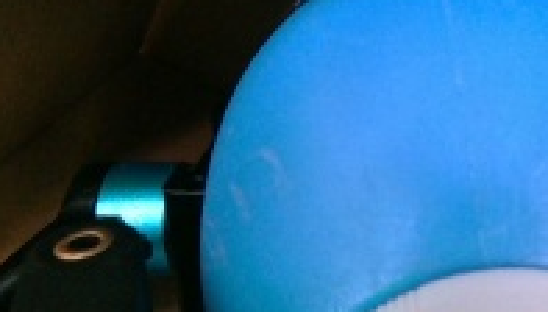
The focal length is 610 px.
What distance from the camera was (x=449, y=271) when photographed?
6.2cm

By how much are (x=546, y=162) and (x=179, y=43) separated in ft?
0.573

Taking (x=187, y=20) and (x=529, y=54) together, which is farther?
(x=187, y=20)

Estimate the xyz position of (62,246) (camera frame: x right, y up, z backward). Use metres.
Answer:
(-0.025, -0.011, -0.081)

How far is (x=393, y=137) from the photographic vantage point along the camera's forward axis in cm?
6.7

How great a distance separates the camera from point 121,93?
197 millimetres

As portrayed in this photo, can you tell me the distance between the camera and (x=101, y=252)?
79 millimetres

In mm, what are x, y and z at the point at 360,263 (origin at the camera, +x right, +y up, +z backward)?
(9, -12, -65)

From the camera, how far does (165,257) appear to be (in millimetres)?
90

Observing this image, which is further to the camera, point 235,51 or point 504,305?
point 235,51

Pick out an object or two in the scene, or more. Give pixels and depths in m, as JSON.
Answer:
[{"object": "blue bulb", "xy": [452, 190], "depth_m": 0.063}]

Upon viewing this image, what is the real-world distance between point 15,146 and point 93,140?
26mm

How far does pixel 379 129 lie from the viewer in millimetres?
68

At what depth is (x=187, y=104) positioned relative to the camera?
8.42 inches

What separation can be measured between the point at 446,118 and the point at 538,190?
0.013m

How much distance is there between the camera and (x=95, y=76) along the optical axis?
18.3 centimetres

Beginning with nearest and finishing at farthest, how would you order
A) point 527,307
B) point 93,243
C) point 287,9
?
point 527,307 → point 93,243 → point 287,9
